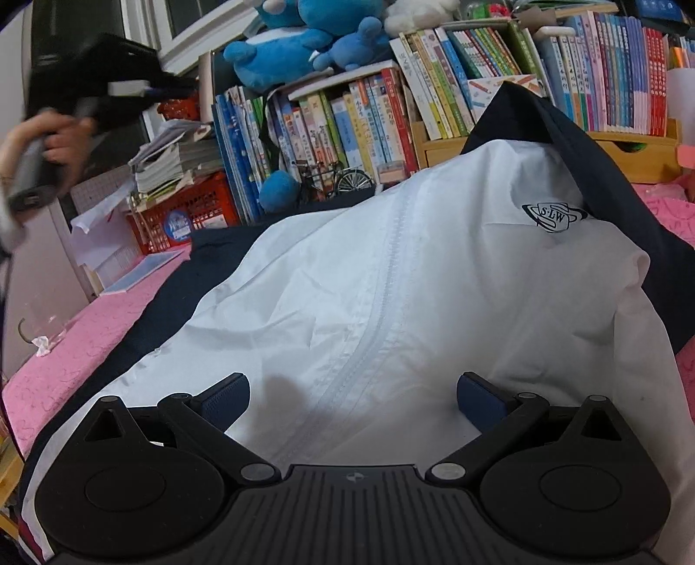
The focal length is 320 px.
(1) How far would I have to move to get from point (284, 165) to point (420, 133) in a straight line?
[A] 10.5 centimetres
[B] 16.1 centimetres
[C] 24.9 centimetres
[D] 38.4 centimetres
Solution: [C] 24.9 centimetres
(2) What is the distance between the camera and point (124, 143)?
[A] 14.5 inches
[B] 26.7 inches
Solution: [B] 26.7 inches
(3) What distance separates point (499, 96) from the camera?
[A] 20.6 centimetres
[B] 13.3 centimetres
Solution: [A] 20.6 centimetres
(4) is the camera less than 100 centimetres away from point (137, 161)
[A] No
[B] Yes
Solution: [B] Yes
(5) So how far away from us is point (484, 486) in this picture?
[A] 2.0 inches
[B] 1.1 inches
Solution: [A] 2.0 inches
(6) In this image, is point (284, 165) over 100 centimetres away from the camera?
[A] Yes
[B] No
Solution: [B] No
